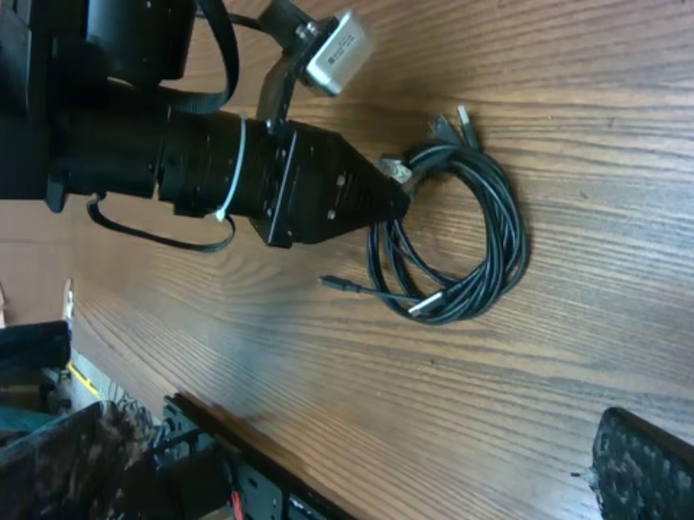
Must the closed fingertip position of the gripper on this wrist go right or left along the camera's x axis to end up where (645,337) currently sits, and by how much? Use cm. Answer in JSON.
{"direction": "right", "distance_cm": 16.6}

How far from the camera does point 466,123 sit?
32.3cm

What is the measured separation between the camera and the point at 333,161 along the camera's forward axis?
0.262 metres

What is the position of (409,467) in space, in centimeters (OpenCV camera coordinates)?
(5.1, 16.7, 37.5)

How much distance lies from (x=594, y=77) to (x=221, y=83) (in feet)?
1.323

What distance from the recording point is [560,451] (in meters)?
0.293

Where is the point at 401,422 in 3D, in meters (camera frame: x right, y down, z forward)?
(0.044, 0.132, 0.379)

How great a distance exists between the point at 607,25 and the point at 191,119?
0.242m

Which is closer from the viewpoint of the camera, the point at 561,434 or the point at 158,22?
the point at 158,22

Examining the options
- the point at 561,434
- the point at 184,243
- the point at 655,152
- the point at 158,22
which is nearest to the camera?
the point at 158,22

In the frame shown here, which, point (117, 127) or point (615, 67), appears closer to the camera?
point (117, 127)

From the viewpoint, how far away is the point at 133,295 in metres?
0.713

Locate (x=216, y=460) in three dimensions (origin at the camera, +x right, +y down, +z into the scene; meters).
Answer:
(-0.136, 0.209, 0.494)

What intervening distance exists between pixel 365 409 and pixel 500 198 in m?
0.217

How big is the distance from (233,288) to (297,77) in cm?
32.1

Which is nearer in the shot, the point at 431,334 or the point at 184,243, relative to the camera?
the point at 431,334

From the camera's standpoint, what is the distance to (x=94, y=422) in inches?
3.27

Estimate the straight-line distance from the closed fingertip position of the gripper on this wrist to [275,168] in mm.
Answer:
187

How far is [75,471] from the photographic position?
0.076 m

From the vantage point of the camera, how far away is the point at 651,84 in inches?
9.87

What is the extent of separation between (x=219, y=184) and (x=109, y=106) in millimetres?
61

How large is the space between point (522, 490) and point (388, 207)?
8.33 inches

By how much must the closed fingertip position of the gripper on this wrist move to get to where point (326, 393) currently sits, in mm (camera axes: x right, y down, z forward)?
(-23, 90, 344)

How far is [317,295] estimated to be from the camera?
44.1 cm

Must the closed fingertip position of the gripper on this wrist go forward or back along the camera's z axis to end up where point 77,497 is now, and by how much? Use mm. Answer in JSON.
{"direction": "back", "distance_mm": 17}

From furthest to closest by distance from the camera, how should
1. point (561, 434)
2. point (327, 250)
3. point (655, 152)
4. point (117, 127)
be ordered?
point (327, 250)
point (561, 434)
point (655, 152)
point (117, 127)

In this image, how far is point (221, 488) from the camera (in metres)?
0.491
